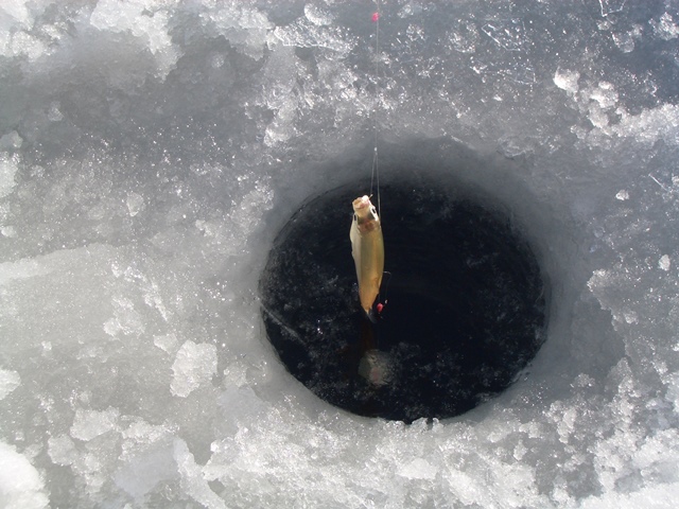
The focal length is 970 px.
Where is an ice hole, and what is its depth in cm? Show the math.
Position in the image: (423, 293)
Endpoints: (262, 301), (544, 303)
Apparent size = √((544 - 262)² + (303 - 301)²) = 282 px
Actual size ≈ 21.3 cm
Depth = focal length · actual size / apparent size = 970 · 21.3 / 282 = 73.3 cm
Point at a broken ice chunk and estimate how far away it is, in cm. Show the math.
Position in the image: (192, 367)
Endpoints: (175, 395), (207, 344)
Apparent size = √((207 - 175)² + (395 - 344)²) = 60 px
Actual size ≈ 4.2 cm
Depth = focal length · actual size / apparent size = 970 · 4.2 / 60 = 67.9 cm
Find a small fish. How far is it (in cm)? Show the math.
Position in the image: (367, 251)
Endpoints: (364, 196), (371, 320)
Apparent size = √((371 - 364)² + (320 - 196)²) = 124 px
Actual size ≈ 8.0 cm
Depth = focal length · actual size / apparent size = 970 · 8.0 / 124 = 62.6 cm
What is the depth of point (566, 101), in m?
0.70
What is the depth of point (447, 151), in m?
0.72
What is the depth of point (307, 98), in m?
0.70
